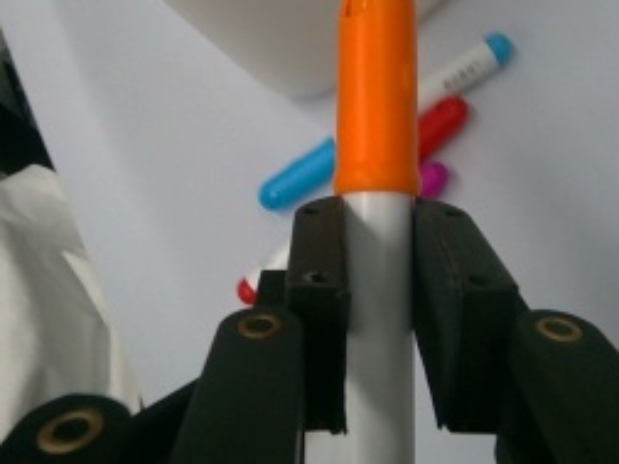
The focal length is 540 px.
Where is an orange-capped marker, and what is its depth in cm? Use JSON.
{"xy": [377, 133], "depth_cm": 10.0}
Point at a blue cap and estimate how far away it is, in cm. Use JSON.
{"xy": [499, 45], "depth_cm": 23.7}
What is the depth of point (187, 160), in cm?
30.1
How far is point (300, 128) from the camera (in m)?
0.278
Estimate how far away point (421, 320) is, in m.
0.090
